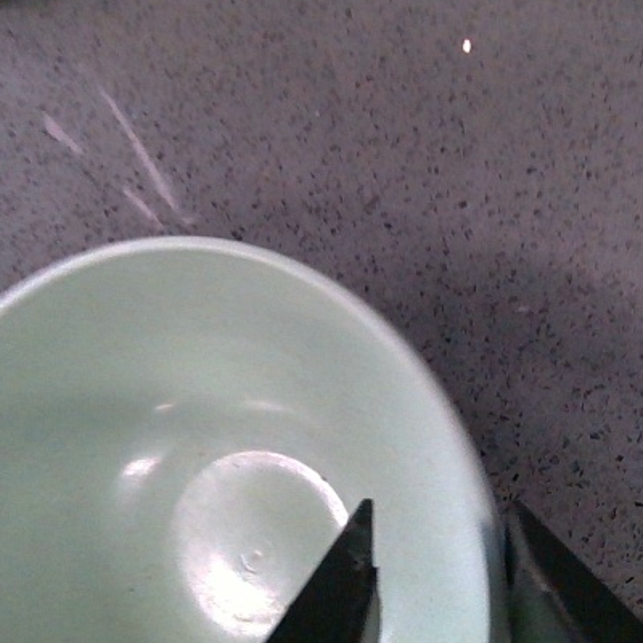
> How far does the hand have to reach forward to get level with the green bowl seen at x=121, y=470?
52 millimeters
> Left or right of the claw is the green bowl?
left
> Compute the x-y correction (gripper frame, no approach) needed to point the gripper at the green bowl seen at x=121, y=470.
left: 72 millimeters, down: 33 millimeters
